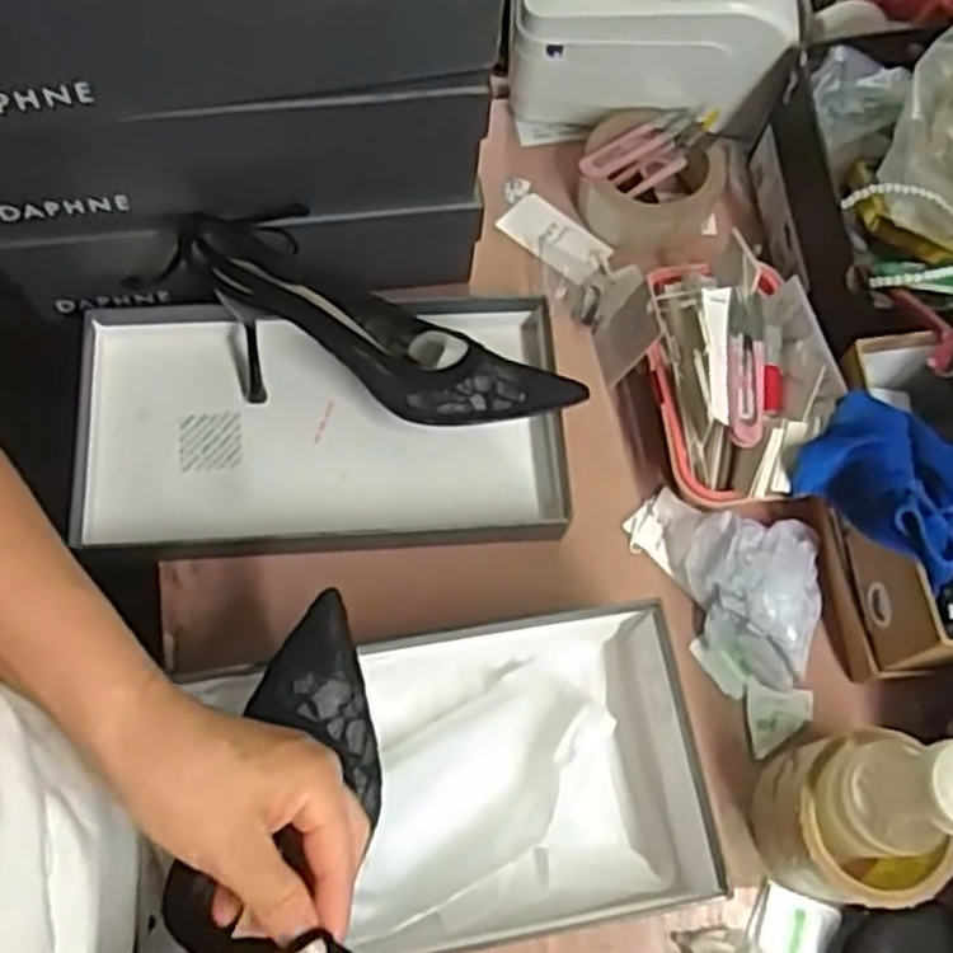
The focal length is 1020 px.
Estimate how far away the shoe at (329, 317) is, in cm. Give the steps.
Opposite edges: (175, 224), (561, 410)
True size across the line of sight: about 26.9 cm
Size in the image = sqrt((561 - 175)^2 + (410 - 224)^2) = 428 px
Depth = focal length * true size / size in the image = 1020 * 26.9 / 428 = 64.1 cm
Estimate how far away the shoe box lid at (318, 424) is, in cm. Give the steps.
Opposite edges: (75, 433), (561, 420)
True size across the line of sight: about 31.2 cm
Size in the image = sqrt((561 - 75)^2 + (433 - 420)^2) = 486 px
Depth = focal length * true size / size in the image = 1020 * 31.2 / 486 = 65.5 cm
